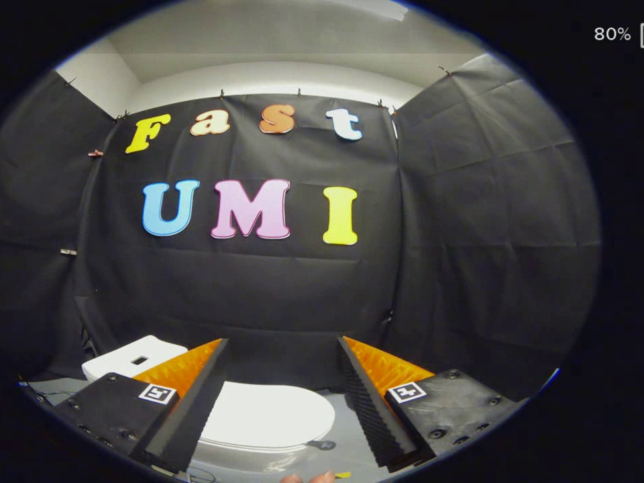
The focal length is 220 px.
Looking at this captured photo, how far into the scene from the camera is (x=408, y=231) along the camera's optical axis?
1002 millimetres

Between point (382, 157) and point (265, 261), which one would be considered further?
point (382, 157)

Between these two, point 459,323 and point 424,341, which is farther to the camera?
point 424,341

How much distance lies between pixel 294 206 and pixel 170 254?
2.206 ft

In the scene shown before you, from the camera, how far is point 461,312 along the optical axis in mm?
675

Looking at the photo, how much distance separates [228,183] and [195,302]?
69.7 cm

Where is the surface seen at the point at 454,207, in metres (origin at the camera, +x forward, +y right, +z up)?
(0.747, 0.548, 0.156)

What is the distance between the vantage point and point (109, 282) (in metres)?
0.755

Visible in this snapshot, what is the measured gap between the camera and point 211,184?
0.946 meters

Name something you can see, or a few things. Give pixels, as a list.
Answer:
- grey floor (351, 429)
- white tank (134, 359)

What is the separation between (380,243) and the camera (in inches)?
40.90

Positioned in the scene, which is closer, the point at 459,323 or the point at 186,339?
the point at 459,323

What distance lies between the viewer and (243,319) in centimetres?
92.0

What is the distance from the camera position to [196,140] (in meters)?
0.952

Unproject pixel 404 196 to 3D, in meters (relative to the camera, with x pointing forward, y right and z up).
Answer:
(1.032, 0.432, 0.259)

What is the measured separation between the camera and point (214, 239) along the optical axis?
3.023 feet

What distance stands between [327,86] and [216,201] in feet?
3.896

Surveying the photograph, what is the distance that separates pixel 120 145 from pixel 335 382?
90.26 inches
